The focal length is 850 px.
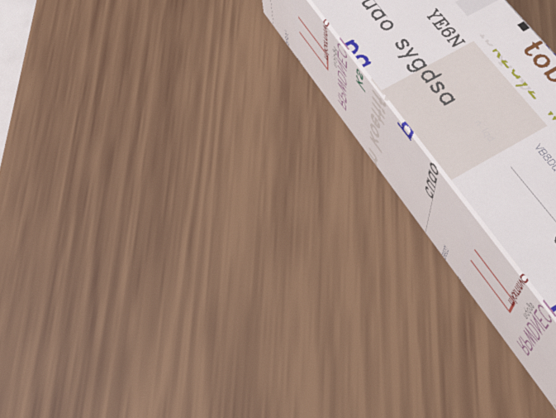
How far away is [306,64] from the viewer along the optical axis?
26.8cm

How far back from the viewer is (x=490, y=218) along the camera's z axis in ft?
0.669

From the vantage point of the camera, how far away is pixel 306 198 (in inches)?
9.94

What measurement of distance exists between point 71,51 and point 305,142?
0.086 meters

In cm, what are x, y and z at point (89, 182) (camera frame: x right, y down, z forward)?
(-5.7, -0.8, 26.0)

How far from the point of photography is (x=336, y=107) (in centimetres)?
26.2

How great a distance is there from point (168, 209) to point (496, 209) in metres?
0.098

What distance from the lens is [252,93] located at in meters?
0.270

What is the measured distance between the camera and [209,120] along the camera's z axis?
26.7 cm

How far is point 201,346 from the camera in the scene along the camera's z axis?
235 mm

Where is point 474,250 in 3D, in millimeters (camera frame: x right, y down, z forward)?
(50, 10, 216)

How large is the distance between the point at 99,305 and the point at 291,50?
10.2cm

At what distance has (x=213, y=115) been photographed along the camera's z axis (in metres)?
0.267

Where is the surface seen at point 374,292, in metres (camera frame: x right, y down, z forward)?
(0.027, 0.023, 0.238)

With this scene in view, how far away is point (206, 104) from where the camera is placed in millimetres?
269
